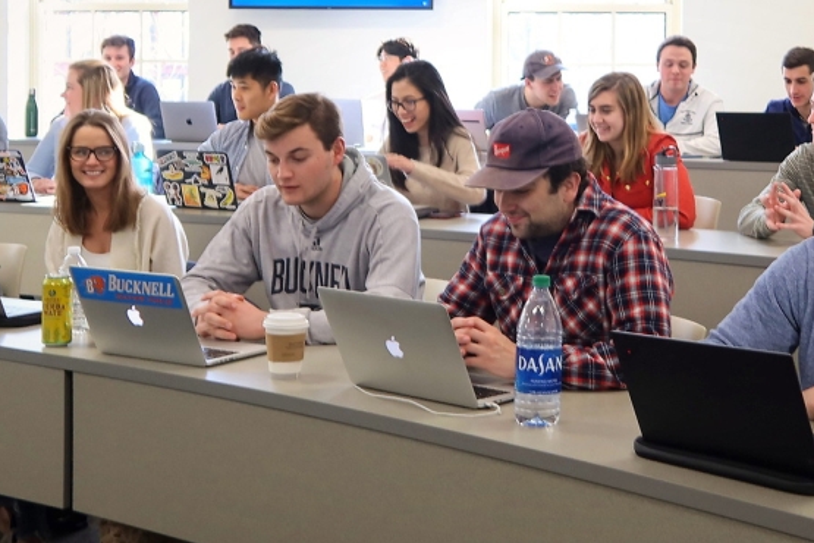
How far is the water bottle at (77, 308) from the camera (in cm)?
256.4
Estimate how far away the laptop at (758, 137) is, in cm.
557.4
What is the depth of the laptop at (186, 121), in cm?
669.9
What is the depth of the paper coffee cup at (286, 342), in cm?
225.4
